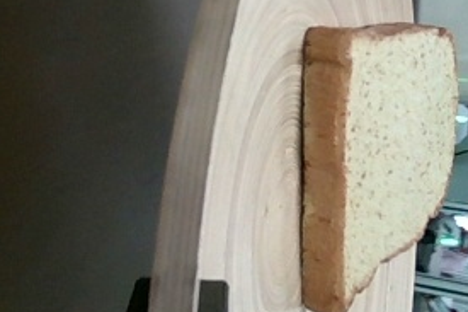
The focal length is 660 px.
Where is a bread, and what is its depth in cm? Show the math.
Pixel: (380, 86)
Edges: (379, 26), (379, 265)
Apparent size = 265 - 26 = 239 px
True size: about 9.7 cm
Depth = focal length * true size / apparent size = 660 * 9.7 / 239 = 26.8 cm
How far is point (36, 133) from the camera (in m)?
0.21
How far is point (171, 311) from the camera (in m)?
0.11
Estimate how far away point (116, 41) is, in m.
0.25
